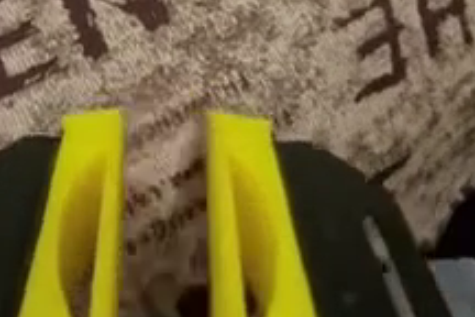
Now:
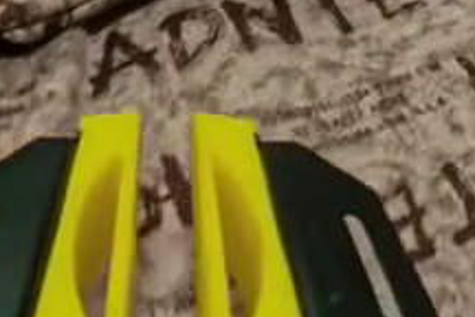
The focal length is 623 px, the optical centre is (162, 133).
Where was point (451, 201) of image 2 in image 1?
out of view
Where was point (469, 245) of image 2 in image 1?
out of view
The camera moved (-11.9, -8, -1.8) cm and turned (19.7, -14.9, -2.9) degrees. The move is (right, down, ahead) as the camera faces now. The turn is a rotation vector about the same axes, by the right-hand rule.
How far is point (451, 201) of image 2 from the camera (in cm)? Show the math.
Same point in image 1: out of view, so can't triangulate
Depth ~ 34.9 cm
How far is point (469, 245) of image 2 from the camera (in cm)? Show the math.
Same point in image 1: out of view, so can't triangulate
Depth ~ 33.5 cm
